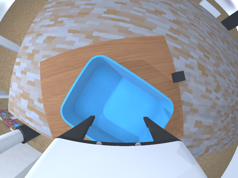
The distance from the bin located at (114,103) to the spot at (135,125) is 3.9 in.
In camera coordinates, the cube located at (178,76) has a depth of 11.2 in.
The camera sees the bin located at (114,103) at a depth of 11.9 in.
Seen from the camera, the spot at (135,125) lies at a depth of 11.9 in.
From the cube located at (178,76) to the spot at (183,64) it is 3.7 in.
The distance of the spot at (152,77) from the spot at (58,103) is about 13.2 in.
